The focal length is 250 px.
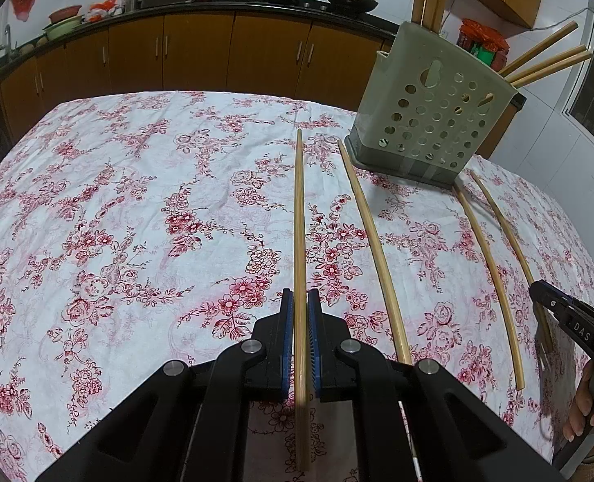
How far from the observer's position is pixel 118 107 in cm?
22.8

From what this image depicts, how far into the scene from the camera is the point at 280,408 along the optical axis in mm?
98

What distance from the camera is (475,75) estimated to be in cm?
13.4

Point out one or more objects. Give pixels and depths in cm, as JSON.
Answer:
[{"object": "flowery tablecloth", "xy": [136, 213], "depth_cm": 14.4}]

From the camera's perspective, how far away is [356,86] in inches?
45.72

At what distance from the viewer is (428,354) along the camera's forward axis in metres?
0.125

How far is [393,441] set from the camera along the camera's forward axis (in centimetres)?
4.0

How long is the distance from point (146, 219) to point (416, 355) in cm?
18.6

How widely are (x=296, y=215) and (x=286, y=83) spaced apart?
1.271 metres

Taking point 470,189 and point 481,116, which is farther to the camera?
point 470,189

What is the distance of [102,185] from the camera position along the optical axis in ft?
0.496

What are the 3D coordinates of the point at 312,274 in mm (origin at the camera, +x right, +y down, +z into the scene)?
(9, 19, 146)

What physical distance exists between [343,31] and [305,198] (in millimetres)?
1251

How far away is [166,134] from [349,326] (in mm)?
226

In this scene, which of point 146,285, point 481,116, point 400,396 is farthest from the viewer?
point 481,116

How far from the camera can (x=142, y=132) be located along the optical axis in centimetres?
20.1

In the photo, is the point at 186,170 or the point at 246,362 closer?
the point at 246,362

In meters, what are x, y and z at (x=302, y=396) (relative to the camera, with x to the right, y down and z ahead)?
(0.002, 0.073, 0.103)
